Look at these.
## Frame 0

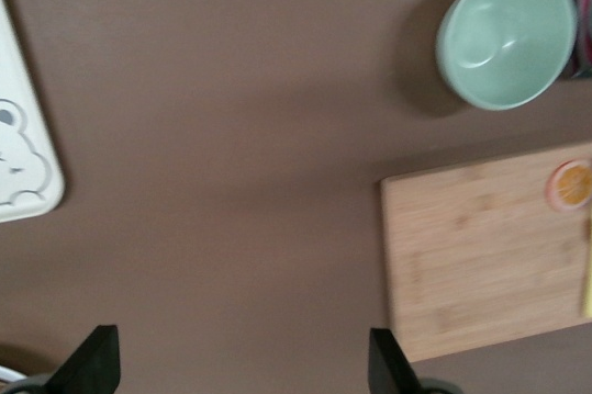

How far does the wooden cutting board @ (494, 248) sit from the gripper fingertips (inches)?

Approximately 16.3 in.

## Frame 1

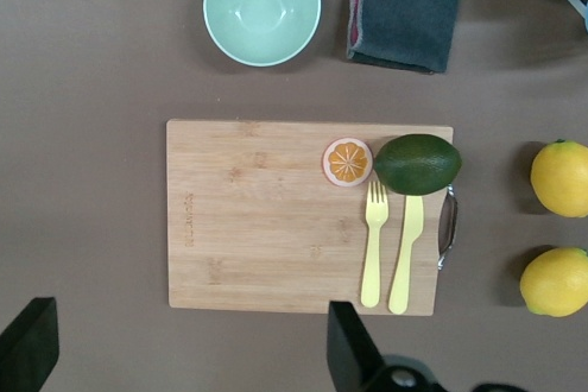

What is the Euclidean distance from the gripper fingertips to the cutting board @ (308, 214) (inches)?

Approximately 16.0 in.

